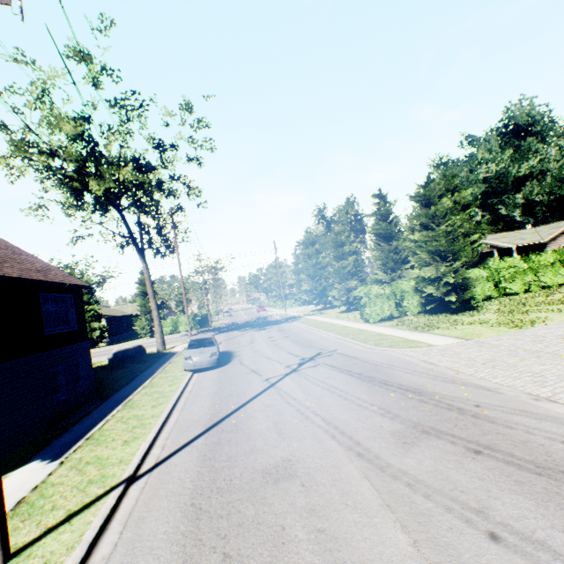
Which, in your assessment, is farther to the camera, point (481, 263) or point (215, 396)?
point (481, 263)

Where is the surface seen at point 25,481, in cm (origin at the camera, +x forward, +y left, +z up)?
(642, 585, -454)

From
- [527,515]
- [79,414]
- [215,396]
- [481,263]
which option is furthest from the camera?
[481,263]

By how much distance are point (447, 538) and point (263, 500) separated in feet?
8.77

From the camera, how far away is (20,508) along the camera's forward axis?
5.40 metres

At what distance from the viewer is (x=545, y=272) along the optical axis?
23.8m

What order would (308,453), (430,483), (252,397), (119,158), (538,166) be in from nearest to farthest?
(430,483), (308,453), (252,397), (119,158), (538,166)

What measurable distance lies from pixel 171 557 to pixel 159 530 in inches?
26.1

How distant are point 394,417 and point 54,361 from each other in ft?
52.1

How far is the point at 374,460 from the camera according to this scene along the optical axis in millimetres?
5215

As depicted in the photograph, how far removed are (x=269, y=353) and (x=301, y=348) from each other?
1.94 m

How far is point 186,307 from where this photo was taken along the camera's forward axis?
23.1 m

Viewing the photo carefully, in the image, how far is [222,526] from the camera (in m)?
4.28

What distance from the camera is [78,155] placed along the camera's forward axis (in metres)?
20.8

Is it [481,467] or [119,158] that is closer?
[481,467]

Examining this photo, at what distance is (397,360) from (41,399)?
51.5 feet

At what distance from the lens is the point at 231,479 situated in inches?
211

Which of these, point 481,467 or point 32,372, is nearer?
point 481,467

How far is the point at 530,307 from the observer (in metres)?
17.3

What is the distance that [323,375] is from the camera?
35.0ft

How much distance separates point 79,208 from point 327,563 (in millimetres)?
34867

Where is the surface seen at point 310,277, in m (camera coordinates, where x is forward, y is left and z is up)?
(42.09, -4.28, 0.72)

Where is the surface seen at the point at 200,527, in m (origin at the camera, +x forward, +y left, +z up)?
(4.34, 1.25, -3.77)
